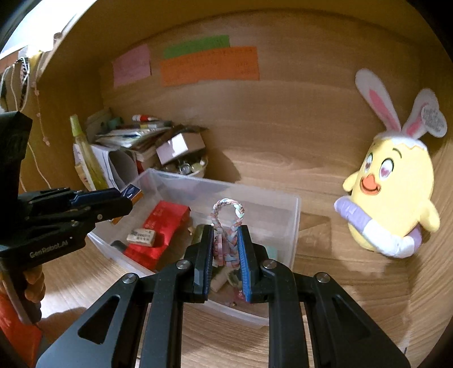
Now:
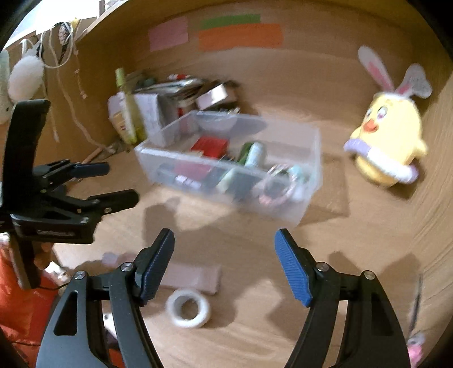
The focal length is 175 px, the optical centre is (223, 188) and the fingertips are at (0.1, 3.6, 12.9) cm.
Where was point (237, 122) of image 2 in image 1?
[200, 183]
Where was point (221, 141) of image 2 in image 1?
[182, 207]
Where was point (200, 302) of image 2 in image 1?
out of view
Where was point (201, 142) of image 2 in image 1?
[159, 208]
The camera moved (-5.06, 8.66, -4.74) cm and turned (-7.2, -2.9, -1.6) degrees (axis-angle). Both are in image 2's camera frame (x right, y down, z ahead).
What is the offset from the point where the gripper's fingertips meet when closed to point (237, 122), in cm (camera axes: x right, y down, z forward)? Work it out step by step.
Match in image 1: (200, 183)
Lens distortion: too large to triangulate
Depth ~ 31.3 cm
Right of the camera ~ 2.7 cm
Down from the camera ~ -12.4 cm
From the fingertips = (right, down, depth) - fingertips = (2.7, -12.4, 31.3) - (0.1, 3.6, 12.9) = (2.6, -16.0, 18.4) cm
Would closing now pinch that exact spot? no
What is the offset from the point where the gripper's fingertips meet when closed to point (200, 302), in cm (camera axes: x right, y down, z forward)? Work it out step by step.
Match in image 1: out of view, so can't triangulate
Depth ~ 12.8 cm
Right of the camera ~ -2.0 cm
Down from the camera ~ 10.0 cm
From the fingertips = (right, down, depth) - fingertips = (-2.0, 10.0, 12.8) - (0.1, 3.6, 12.9) = (-2.1, 6.4, -0.1) cm
Would closing now pinch that exact spot? no
